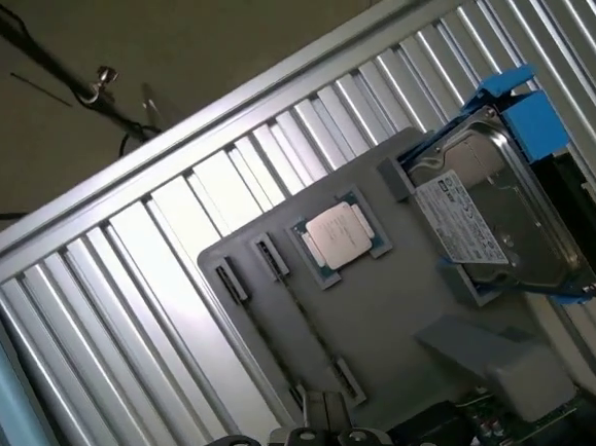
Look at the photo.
The real width of the square silver processor chip is roughly 47 mm.
Between the square silver processor chip and the blue bracket, the nearer to the camera turns out to be the blue bracket.
